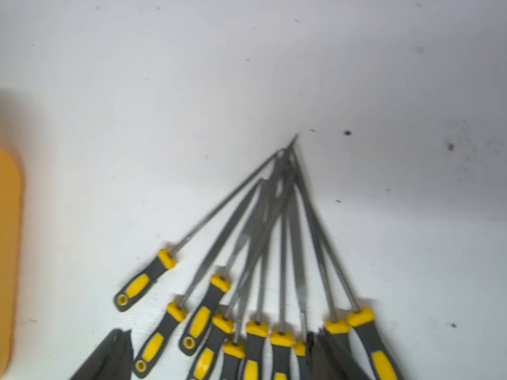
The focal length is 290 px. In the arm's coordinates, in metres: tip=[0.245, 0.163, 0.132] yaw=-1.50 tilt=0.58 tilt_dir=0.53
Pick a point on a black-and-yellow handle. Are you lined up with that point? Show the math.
Black-and-yellow handle: at (132, 292)
Where the gripper would land: (261, 261)
Error right in the picture ≈ -0.101 m
Error up in the picture ≈ -0.028 m
Picture right, in the arm's axes = (cos(yaw), sin(yaw)) = (cos(-1.50), sin(-1.50)) = (0.071, -0.997)
Picture up, in the arm's axes = (-sin(yaw), cos(yaw)) = (0.997, 0.071)
Move = error right · picture right + error up · picture up = -0.101 · (0.071, -0.997) + (-0.028) · (0.997, 0.071) = (-0.035, 0.099) m
Goal = tip + move = (0.245, 0.163) + (-0.035, 0.099) = (0.210, 0.262) m
Distance to move = √((-0.035)² + 0.099²) = 0.105 m
Lined up (within 0.02 m)? 0.105 ≥ 0.02, so no
